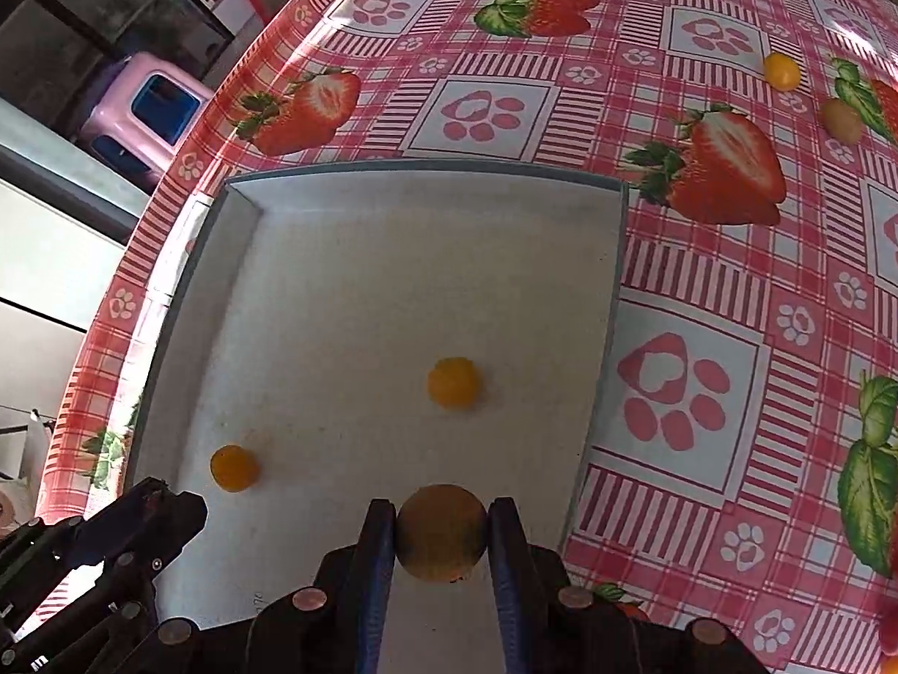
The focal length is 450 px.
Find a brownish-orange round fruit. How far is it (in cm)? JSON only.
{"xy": [440, 539], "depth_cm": 10.8}
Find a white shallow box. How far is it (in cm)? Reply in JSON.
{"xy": [245, 209], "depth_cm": 22.8}
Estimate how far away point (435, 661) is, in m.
0.162
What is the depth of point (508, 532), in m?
0.099
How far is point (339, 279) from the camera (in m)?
0.211
